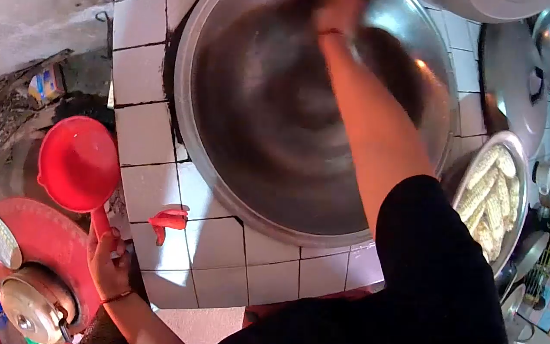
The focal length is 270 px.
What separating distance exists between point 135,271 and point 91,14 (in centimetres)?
86.0

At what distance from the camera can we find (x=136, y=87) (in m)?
0.373

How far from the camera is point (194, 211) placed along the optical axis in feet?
1.403

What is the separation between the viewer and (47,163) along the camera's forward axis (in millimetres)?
377

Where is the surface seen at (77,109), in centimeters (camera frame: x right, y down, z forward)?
(-91.4, -28.6, 97.6)

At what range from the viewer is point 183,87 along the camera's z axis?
38.8 centimetres

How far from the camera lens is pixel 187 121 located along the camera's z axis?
0.399 meters

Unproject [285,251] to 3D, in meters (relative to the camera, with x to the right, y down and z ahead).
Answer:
(0.021, 0.144, 0.472)

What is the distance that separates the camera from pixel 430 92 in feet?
1.660

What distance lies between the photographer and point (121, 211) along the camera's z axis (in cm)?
41.4

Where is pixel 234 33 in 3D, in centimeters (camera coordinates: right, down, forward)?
(-6.6, -24.9, 43.2)

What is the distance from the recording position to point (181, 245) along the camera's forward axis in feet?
1.442

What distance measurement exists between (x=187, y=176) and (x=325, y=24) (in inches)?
16.25

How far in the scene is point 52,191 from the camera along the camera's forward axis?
0.390 meters
